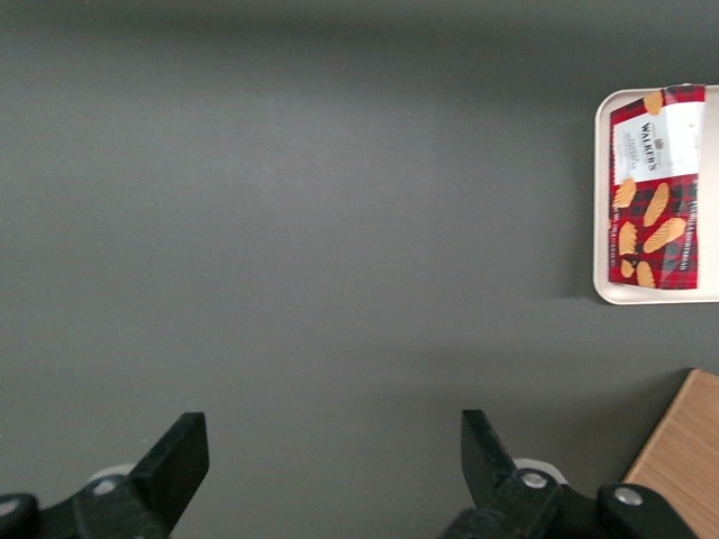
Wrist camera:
Let me check the distance from pixel (160, 339) to pixel (402, 55). Give it in cm. Tell me briefly.
Answer:
Best guess: 48.9 cm.
Kindly provide the distance between pixel (491, 339) and pixel (487, 437). Give it in cm. Tell me briefly.
Answer:
Approximately 46.7 cm.
What's the spatial distance between pixel (509, 117) and pixel (39, 462)? Give it in cm. Tell me briefly.
Answer:
Close to 79.1 cm.
Depth check: is pixel (487, 437) in front of pixel (509, 117) from the camera's point of view? (Y/N)
Answer:
Y
What is the depth value of pixel (431, 227)? Give it in cm. Tell me briefly.
Answer:
Roughly 56.2 cm from the viewpoint.
Estimate the camera's range to pixel (402, 55). Give it in cm. Tell me briefly.
Answer:
Somewhere near 54.4 cm.
How far away from the viewer does pixel (39, 462) sit? Give it in cm. Tell me briefly.
Answer:
61.1 cm.
